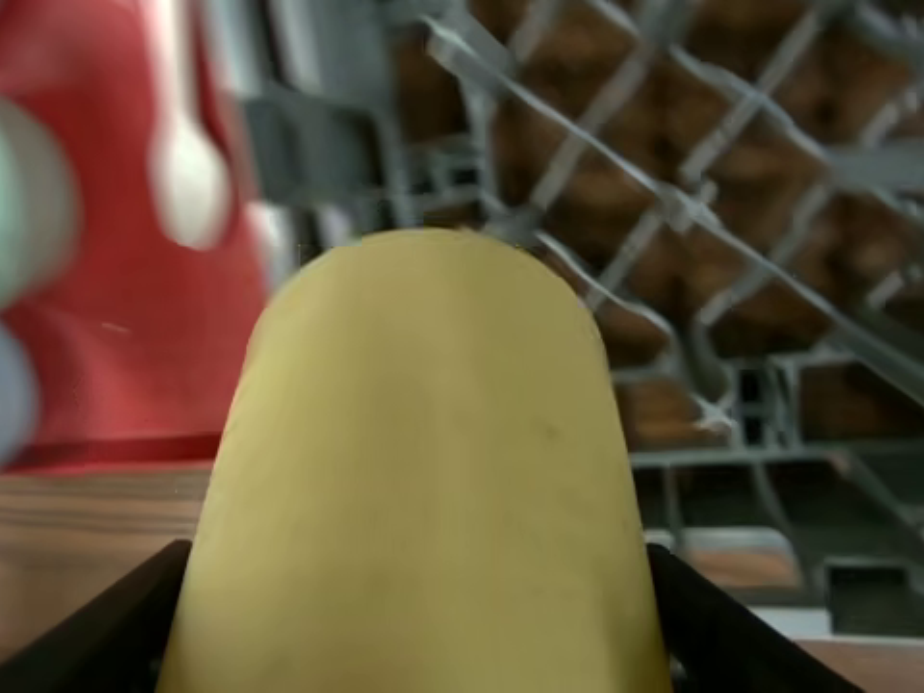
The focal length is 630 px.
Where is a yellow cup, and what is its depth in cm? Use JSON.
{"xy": [428, 484], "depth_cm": 7.0}
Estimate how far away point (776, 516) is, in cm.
20.2
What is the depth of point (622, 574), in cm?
7.5
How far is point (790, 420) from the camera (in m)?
0.234
